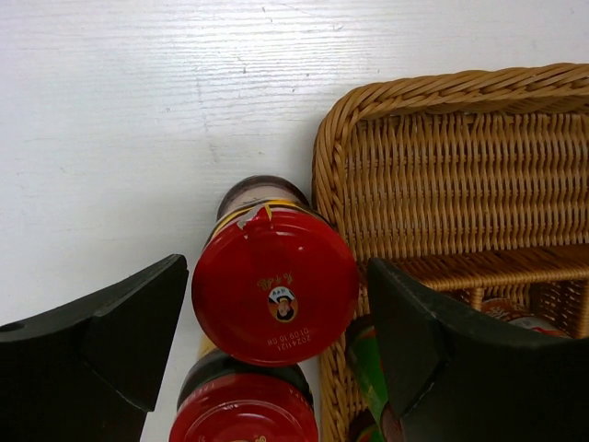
How far from the camera would you say the brown wicker divided tray at column 451, row 177 is? Reply in plain English. Looks like 27.2 cm.
Left or right: which way must the jaws travel to line up with the brown wicker divided tray at column 451, row 177? Reply in plain English. The answer is right.
